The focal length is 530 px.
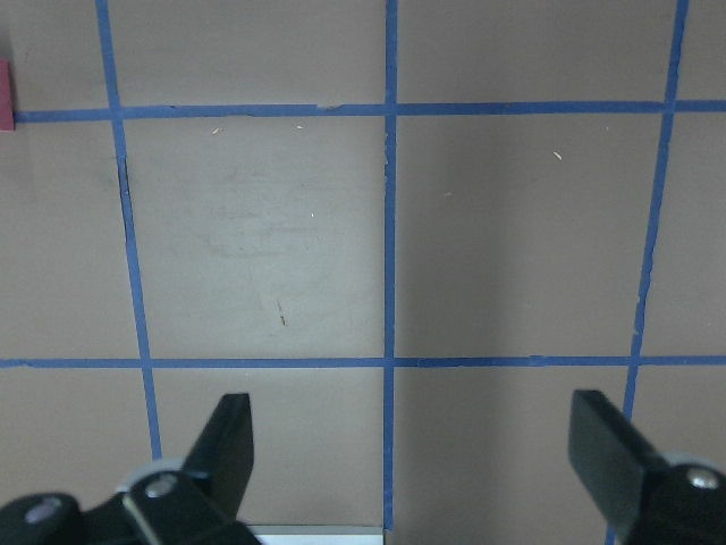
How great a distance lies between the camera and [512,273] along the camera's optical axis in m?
0.49

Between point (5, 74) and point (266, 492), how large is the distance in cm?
46.0

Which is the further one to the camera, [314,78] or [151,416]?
[151,416]

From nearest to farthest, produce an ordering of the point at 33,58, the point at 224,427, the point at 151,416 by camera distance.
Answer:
the point at 224,427 → the point at 33,58 → the point at 151,416

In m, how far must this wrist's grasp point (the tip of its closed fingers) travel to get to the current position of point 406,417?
0.39

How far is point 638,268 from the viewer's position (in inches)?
19.43

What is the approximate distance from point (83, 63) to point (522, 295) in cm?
43.9

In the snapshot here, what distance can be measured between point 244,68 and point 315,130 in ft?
0.26

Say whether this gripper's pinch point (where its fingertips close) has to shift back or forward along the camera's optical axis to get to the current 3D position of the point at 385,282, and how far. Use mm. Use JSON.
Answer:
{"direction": "forward", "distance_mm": 339}

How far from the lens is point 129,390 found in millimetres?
529

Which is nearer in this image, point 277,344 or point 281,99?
point 281,99

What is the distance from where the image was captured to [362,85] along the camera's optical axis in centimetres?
45.2

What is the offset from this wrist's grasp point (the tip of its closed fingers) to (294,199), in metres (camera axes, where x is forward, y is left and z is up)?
(0.319, 0.081, 0.103)

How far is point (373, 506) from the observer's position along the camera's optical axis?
22.16 inches

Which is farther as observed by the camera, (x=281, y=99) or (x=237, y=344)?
(x=237, y=344)

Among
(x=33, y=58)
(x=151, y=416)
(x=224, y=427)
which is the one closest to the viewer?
(x=224, y=427)

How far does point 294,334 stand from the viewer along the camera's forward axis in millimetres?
512

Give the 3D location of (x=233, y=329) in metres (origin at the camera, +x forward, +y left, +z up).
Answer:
(0.512, 0.134, -0.057)

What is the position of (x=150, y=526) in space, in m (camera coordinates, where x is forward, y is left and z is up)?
(0.087, 0.036, -0.042)

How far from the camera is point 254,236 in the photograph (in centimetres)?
48.8

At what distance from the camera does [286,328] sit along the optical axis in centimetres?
51.1

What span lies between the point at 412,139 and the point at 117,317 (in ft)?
1.07

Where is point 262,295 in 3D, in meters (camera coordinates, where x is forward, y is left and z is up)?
(0.502, 0.104, -0.024)

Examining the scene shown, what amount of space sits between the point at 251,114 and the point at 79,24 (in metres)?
0.16

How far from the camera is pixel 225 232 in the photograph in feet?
1.60

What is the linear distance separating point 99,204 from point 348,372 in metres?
0.28

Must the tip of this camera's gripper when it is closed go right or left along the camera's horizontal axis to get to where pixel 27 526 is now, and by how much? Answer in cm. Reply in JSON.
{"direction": "left", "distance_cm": 6.9}
